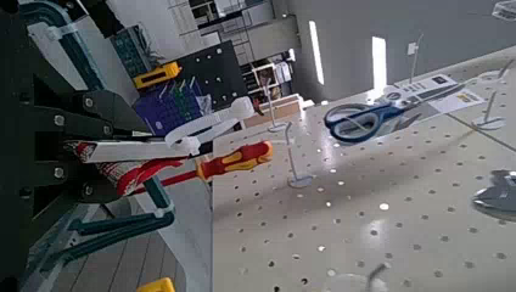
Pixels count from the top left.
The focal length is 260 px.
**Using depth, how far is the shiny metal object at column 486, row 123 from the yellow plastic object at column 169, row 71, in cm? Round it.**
294 centimeters.

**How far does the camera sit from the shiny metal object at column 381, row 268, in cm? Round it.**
25 centimeters.

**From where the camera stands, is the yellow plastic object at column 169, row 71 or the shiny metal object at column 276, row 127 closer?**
The shiny metal object.

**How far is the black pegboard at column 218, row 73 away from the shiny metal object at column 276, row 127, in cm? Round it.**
293 centimeters.

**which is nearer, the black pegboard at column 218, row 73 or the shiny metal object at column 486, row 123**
The shiny metal object.

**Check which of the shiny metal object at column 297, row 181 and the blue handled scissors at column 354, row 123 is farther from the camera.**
The shiny metal object.

